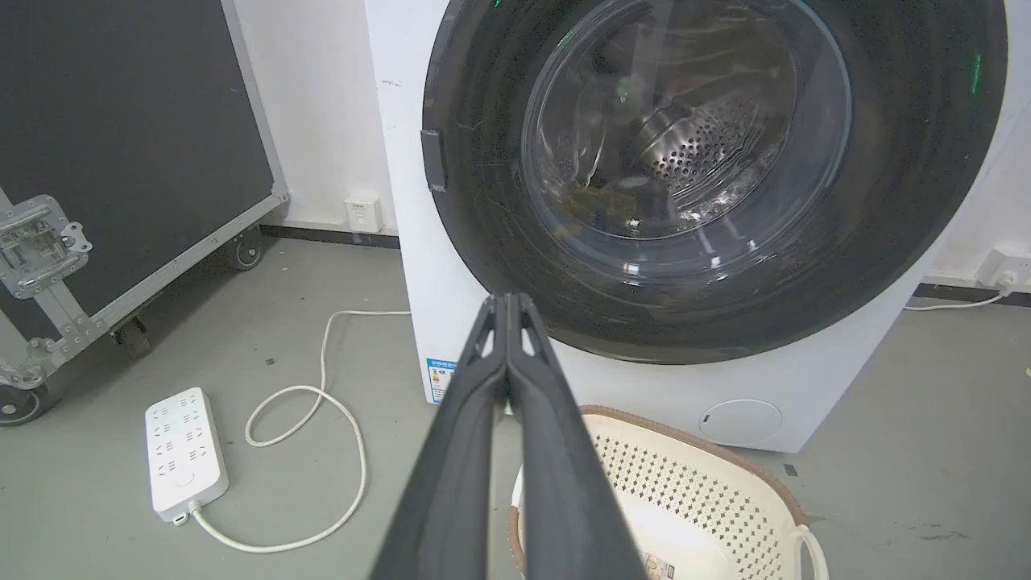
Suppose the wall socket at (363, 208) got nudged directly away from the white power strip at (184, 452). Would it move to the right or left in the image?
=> right
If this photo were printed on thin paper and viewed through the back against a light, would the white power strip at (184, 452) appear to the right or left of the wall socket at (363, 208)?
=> right
